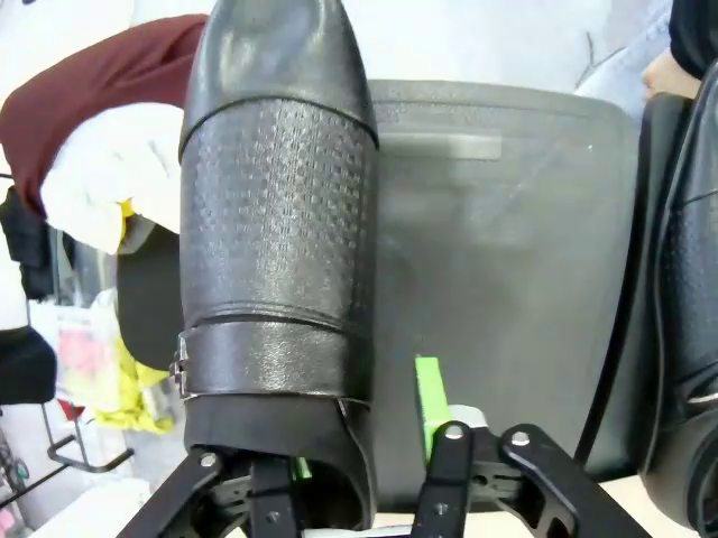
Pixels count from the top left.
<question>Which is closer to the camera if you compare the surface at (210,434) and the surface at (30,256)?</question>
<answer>surface at (210,434)</answer>
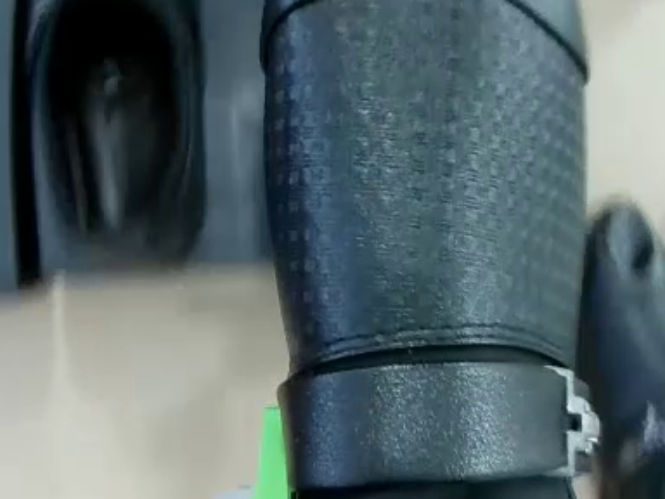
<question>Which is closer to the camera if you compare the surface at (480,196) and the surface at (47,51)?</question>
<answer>surface at (480,196)</answer>
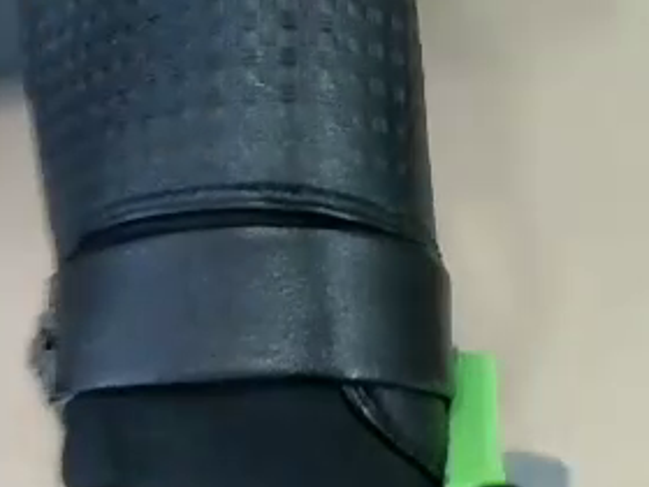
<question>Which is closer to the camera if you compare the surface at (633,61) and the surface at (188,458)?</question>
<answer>surface at (188,458)</answer>
